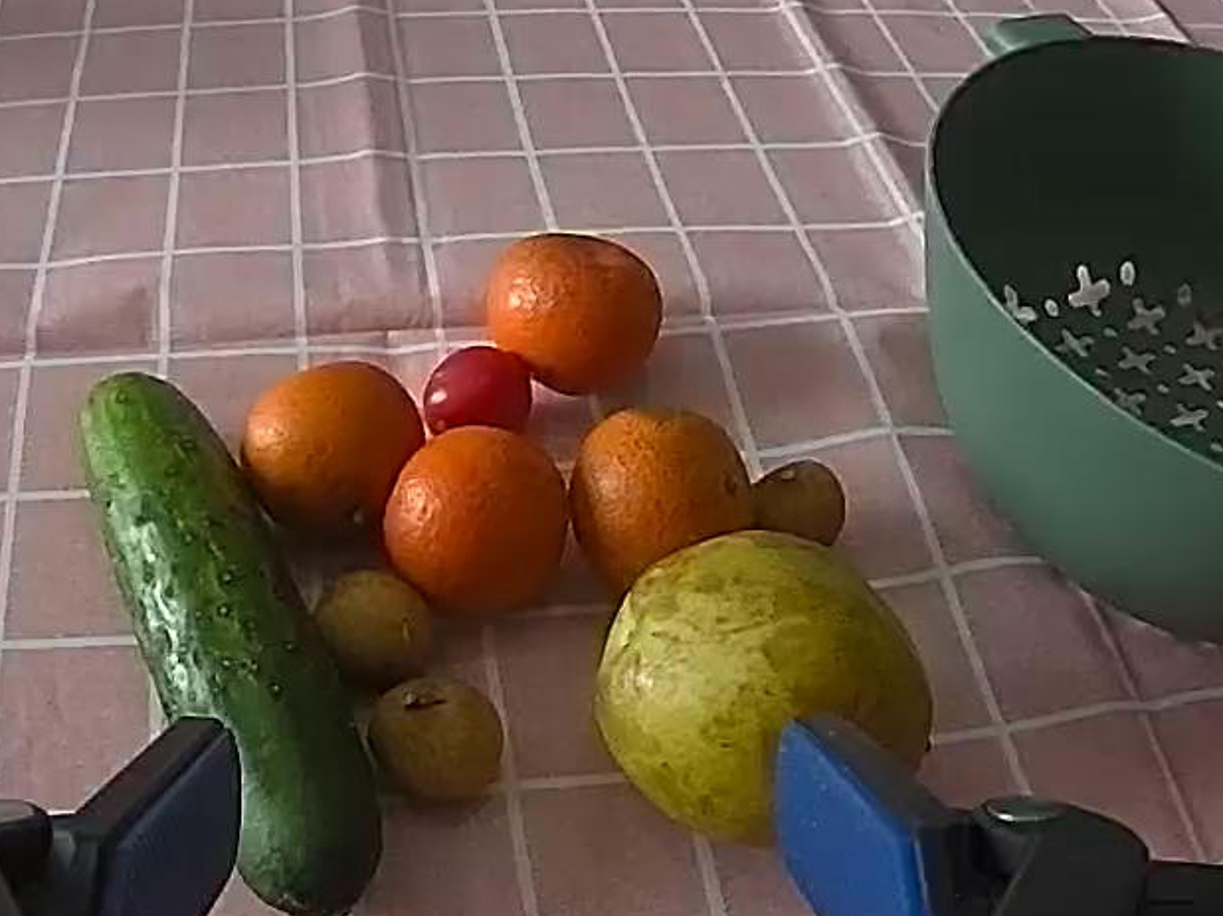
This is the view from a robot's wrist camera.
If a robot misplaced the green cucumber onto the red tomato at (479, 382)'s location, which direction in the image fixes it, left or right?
left
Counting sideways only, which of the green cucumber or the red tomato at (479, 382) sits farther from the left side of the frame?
the red tomato
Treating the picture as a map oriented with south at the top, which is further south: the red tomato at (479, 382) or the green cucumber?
the red tomato
